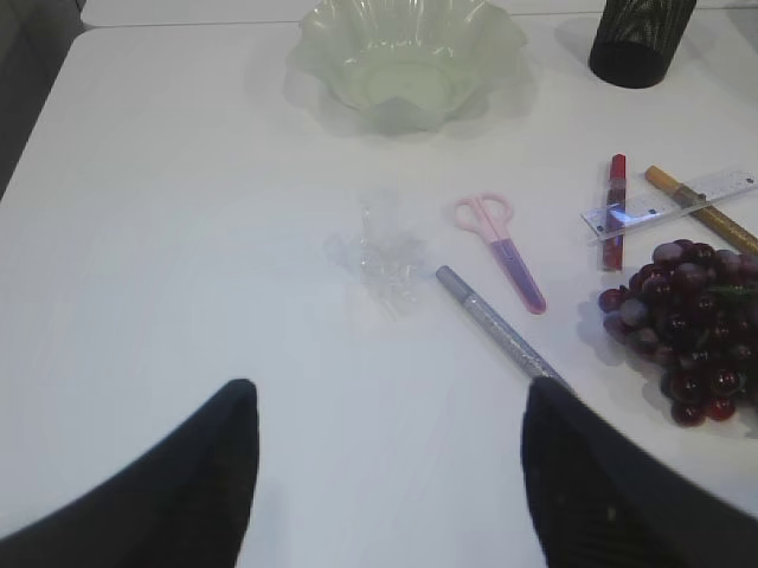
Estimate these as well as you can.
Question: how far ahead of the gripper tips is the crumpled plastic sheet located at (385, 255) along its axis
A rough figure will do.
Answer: 33 centimeters

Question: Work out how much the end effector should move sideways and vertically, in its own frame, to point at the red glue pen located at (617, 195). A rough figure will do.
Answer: 19 centimeters to the right; 5 centimeters down

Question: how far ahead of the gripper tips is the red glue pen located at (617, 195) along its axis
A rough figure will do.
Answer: 38 centimeters

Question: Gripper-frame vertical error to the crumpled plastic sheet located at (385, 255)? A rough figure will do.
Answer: 8 centimeters down

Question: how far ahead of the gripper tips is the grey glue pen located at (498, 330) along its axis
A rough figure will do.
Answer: 26 centimeters

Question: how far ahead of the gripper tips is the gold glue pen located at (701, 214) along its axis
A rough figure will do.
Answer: 36 centimeters

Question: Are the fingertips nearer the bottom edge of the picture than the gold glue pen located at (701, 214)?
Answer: yes

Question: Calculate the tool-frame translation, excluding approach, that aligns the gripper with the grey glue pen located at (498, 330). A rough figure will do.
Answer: 8 centimeters to the right; 11 centimeters down

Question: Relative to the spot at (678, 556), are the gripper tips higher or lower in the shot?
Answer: higher

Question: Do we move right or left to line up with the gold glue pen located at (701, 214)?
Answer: right

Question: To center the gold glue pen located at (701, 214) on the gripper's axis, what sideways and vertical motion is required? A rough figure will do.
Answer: 26 centimeters to the right; 6 centimeters down

